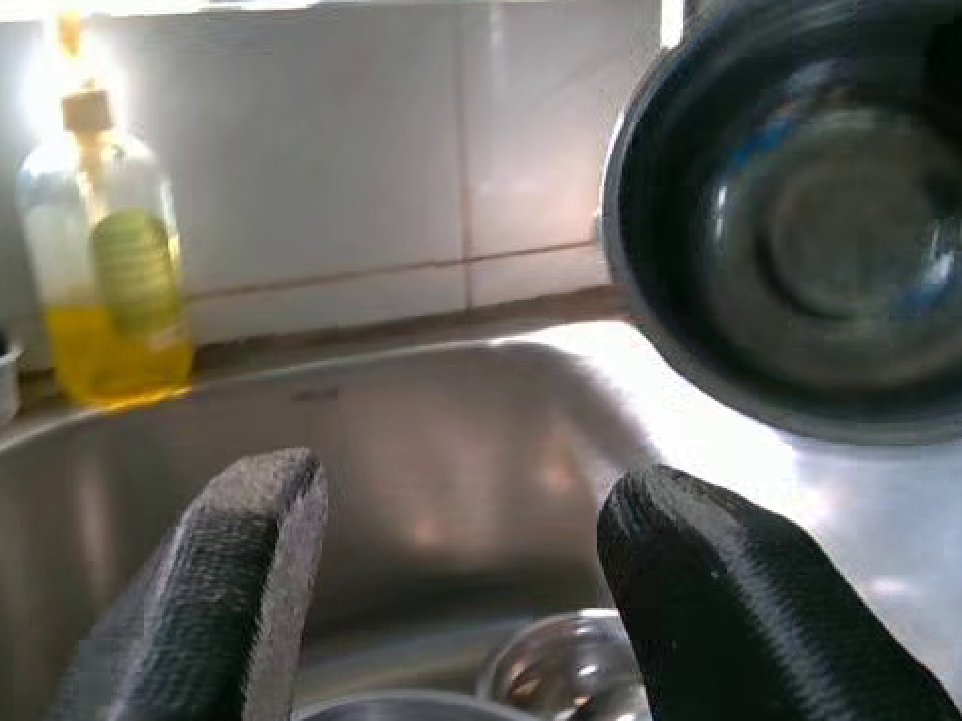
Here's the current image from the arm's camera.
Prompt: Determine the physical width of the yellow soap bottle at pixel column 94, row 199. I need it in m. Just the number.
Response: 0.074

Prompt: What size is the yellow soap bottle at pixel column 94, row 199 along its longest edge (m)? Just the number.
Response: 0.192

